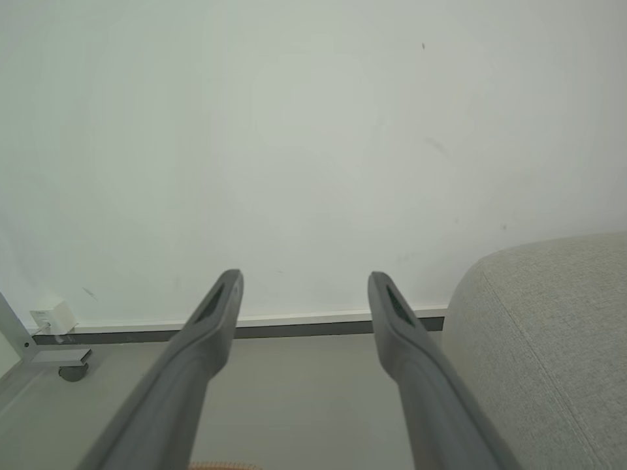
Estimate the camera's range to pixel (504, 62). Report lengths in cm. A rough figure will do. 52 centimetres
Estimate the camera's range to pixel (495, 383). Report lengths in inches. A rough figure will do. 12 inches
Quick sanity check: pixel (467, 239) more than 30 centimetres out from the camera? yes
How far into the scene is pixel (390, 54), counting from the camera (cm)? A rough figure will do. 54 centimetres
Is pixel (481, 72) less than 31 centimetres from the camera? no
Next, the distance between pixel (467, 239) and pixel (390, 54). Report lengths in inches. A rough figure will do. 15 inches
